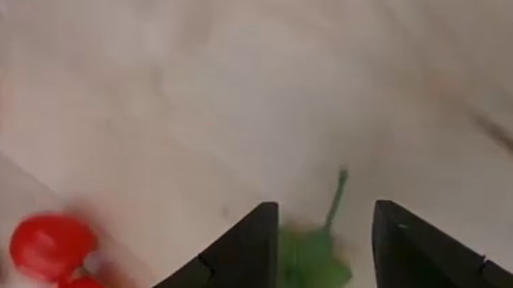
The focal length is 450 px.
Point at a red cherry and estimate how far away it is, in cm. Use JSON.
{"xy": [53, 238], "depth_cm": 14.3}
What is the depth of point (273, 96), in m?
0.121
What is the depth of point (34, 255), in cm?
14.4
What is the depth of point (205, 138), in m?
0.132
